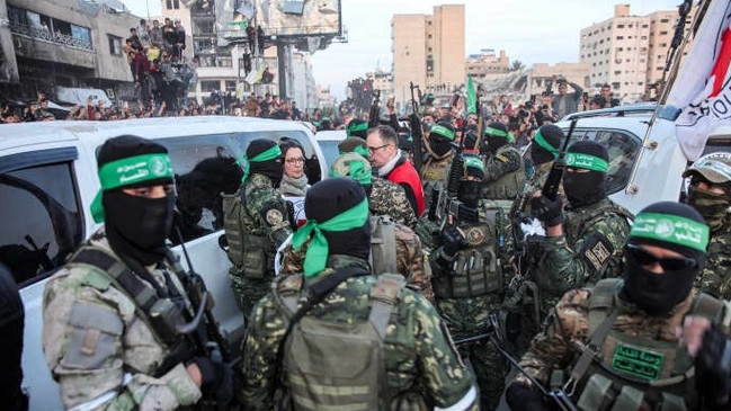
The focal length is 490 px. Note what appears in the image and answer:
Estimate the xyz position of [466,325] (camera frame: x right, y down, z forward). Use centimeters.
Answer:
(70, 84, 338)

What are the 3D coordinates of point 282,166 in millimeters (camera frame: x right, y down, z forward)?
(-646, -306, 3783)

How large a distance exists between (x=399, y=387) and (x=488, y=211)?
1.92 m

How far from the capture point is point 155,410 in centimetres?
163

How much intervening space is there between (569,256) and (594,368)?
0.84m

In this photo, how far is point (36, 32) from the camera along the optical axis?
1869 cm

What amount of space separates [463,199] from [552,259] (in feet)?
3.01

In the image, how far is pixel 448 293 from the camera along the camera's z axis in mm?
3373

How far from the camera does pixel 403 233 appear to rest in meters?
2.72

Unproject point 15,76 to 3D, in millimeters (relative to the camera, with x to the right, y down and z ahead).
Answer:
(-11058, -4089, 15406)

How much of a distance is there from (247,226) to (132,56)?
11.3 metres

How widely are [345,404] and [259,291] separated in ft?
6.20

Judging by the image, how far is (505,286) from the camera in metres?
3.53

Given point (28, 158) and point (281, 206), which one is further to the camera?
point (281, 206)

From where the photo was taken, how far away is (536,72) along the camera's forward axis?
63469 mm

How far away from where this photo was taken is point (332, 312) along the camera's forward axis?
170 cm

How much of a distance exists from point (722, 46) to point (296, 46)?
39.0m

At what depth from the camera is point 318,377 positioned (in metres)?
1.70

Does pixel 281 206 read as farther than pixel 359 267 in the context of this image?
Yes

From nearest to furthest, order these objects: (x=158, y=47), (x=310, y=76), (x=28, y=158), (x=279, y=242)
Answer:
1. (x=28, y=158)
2. (x=279, y=242)
3. (x=158, y=47)
4. (x=310, y=76)

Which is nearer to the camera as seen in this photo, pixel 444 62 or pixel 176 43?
pixel 176 43

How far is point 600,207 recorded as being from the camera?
2.91m

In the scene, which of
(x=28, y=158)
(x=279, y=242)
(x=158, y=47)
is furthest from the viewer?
(x=158, y=47)
